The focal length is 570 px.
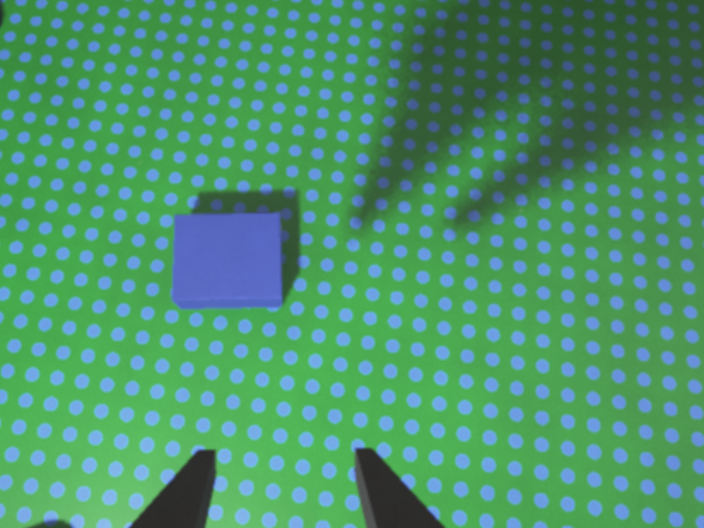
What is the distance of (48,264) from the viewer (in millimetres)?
220

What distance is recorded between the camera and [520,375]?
23.0 centimetres

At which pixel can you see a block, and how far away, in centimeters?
[228,260], 21.0 centimeters

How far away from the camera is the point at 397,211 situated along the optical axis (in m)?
0.242

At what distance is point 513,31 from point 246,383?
0.653 feet

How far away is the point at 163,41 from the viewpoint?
0.252 meters

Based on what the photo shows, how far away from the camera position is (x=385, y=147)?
0.249m

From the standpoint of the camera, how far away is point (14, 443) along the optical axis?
0.202m

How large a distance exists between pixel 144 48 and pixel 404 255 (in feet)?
0.490

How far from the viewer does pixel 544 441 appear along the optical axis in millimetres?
225

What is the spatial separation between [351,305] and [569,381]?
3.50 inches

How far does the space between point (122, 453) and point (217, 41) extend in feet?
0.592

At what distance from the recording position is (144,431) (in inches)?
8.21

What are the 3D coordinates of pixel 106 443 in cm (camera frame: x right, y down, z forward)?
(-9.1, 6.7, 20.6)

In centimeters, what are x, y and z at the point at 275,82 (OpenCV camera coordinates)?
(-3.4, -8.1, 25.2)
